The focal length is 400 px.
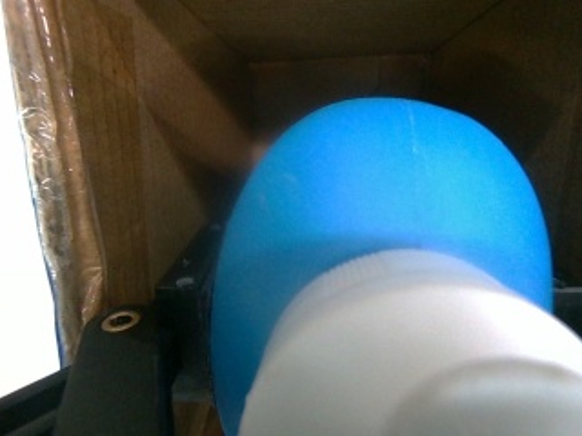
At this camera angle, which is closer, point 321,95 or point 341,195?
point 341,195

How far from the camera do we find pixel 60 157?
0.078 m

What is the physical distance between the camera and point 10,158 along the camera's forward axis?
9.16 inches

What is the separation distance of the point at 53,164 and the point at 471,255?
0.083 m

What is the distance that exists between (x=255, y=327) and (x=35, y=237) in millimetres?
217

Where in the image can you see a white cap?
[433, 355]

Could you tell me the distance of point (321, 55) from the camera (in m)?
0.195

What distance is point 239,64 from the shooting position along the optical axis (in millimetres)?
184

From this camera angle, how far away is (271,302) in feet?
0.255

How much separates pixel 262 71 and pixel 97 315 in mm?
160

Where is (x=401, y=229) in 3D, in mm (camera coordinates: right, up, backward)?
(21, -2, -74)

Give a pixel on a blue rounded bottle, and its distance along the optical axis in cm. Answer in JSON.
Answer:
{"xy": [381, 198], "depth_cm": 7.4}

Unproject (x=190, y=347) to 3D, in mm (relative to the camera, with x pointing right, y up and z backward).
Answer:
(-22, -28, -87)

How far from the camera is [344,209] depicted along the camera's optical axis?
0.074 metres

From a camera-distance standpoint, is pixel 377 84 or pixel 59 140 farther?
pixel 377 84

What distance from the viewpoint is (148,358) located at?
0.072 m

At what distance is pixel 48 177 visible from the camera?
0.078 meters

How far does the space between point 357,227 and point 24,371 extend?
27.9 centimetres

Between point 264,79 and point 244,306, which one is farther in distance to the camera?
point 264,79
